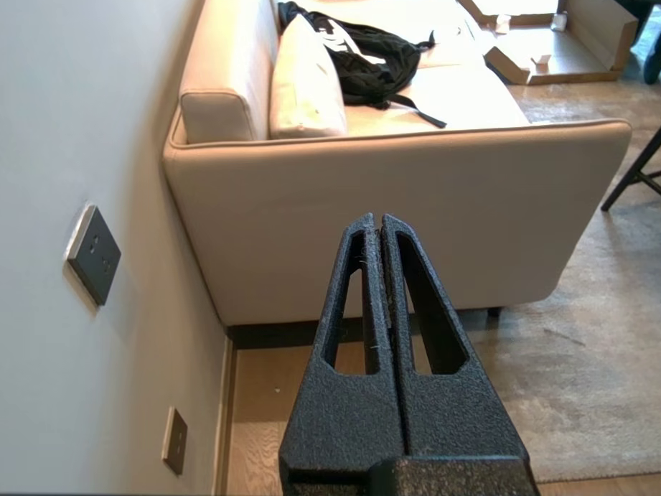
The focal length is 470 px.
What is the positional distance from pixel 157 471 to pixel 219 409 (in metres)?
0.423

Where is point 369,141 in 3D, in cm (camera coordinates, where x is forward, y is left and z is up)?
(81.1, -6.9, 18.2)

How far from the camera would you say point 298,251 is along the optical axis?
982 millimetres

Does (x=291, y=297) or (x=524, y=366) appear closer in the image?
(x=291, y=297)

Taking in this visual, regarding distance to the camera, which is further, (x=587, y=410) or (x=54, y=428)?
(x=587, y=410)

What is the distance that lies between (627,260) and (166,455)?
1.438m

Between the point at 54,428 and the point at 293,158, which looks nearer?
the point at 54,428

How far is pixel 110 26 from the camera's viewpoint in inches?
24.53

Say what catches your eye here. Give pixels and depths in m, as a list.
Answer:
- wall sockets (92, 254): 0.512 m

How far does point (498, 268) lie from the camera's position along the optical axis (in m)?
1.076

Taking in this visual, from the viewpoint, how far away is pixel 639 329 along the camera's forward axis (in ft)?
4.250

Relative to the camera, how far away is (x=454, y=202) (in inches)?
35.79

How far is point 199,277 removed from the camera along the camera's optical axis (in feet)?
3.334

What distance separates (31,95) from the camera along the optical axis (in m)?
0.435

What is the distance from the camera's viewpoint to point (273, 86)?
3.386 feet

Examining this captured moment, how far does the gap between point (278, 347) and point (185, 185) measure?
622 millimetres

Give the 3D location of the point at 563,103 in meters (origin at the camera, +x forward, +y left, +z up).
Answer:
(2.083, -1.042, 0.649)

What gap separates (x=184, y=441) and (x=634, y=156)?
6.198 feet
